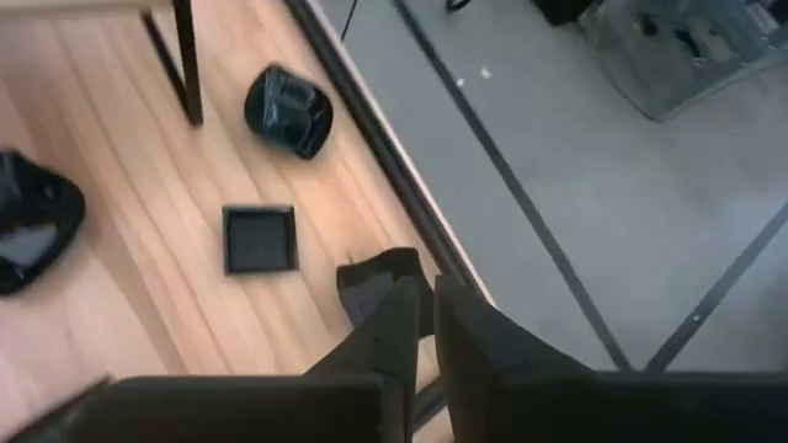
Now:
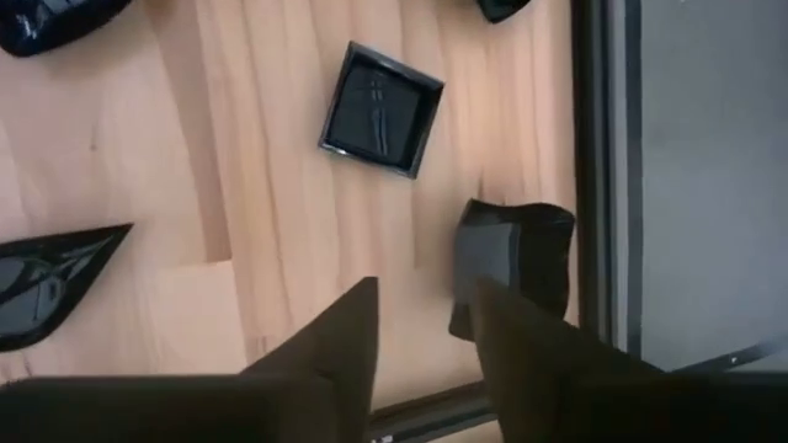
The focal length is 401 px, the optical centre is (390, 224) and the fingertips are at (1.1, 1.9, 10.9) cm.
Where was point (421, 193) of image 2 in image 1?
[310, 279]
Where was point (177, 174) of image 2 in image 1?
[135, 336]
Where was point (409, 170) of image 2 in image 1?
[294, 267]
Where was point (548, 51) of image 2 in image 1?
[358, 161]
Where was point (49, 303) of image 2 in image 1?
out of view
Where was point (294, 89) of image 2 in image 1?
[197, 248]
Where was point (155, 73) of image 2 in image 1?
[101, 276]
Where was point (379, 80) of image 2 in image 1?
[251, 220]
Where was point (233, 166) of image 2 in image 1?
[173, 315]
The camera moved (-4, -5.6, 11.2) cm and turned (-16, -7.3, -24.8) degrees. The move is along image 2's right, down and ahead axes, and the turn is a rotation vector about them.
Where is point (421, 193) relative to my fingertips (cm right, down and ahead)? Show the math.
Match in image 1: (310, 279)
Lens distortion: small
With the camera's turn undone = (310, 279) rotated by (16, 7.3, 24.8) degrees = (369, 142)
Parallax in x = 369 - 421 = -52 px
Pixels from centre = 369 - 390 = -21 px
Depth = (focal length × move right - pixels from centre × move ahead) / parallax = (401 × (-4) - (-21) × 11.2) / (-52) = (-1604 - (-235.2)) / (-52) = -1368.8 / (-52) = 26.3 cm
Right of the camera = (x - centre x) × depth / focal length = (421 - 390) × 26.3 / 401 = 2.0 cm
Down from the camera = (y - centre y) × depth / focal length = (193 - 224) × 26.3 / 401 = -2.0 cm
Offset = (right, down, depth) - fingertips = (2.0, -2.0, 26.3) - (1.1, 1.9, 10.9) = (0.9, -3.9, 15.4) cm
Would the fingertips close on that exact spot? no
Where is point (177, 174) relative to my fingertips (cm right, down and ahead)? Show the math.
Match in image 1: (135, 336)
Lens distortion: small
With the camera's turn undone = (135, 336) rotated by (16, 7.3, 24.8) degrees = (203, 123)
Parallax in y = 123 - 174 = -51 px
Pixels from centre = 123 - 224 = -101 px
Depth = (focal length × move down - pixels from centre × move ahead) / parallax = (401 × (-5.6) - (-101) × 11.2) / (-51) = (-2245.6 - (-1131.2)) / (-51) = -1114.4 / (-51) = 21.9 cm
Right of the camera = (x - centre x) × depth / focal length = (177 - 390) × 21.9 / 401 = -11.6 cm
Down from the camera = (y - centre y) × depth / focal length = (174 - 224) × 21.9 / 401 = -2.7 cm
Offset = (right, down, depth) - fingertips = (-11.6, -2.7, 21.9) - (1.1, 1.9, 10.9) = (-12.7, -4.6, 11.0) cm
Would the fingertips close on that exact spot? no
